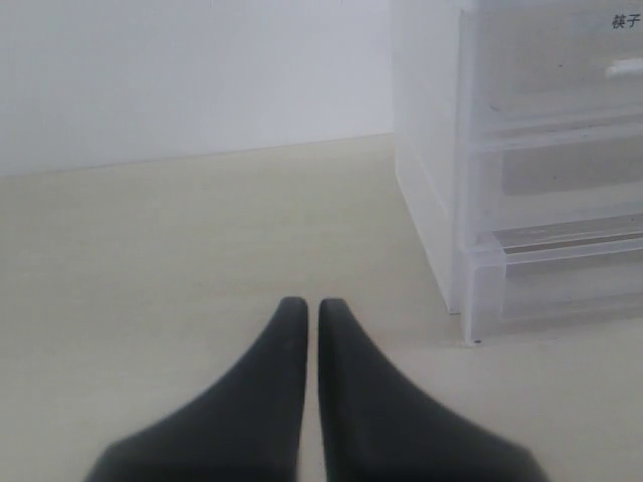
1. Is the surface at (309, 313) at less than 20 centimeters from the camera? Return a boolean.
true
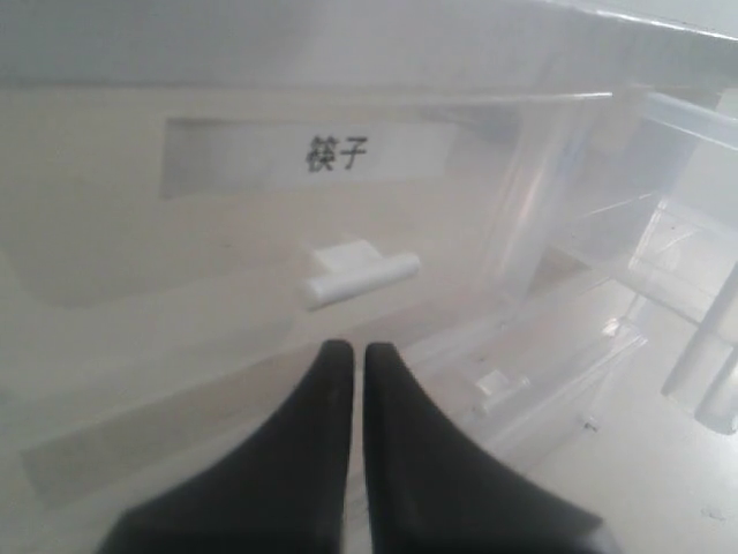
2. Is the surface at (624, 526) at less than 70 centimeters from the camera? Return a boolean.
true
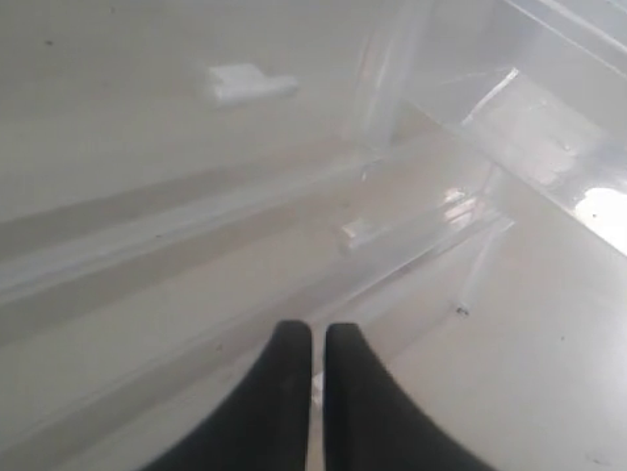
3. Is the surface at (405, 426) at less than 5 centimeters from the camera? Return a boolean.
false
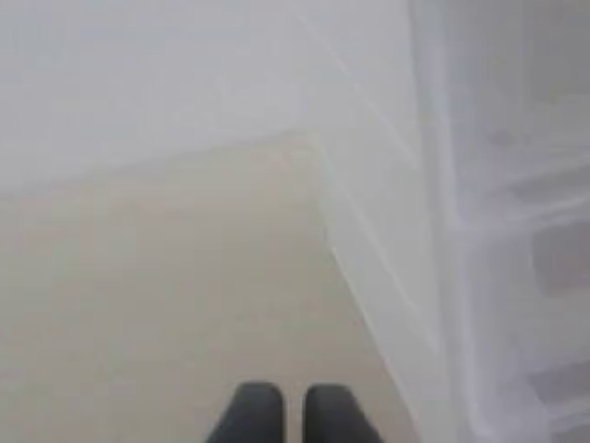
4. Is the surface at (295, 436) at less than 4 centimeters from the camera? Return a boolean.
false
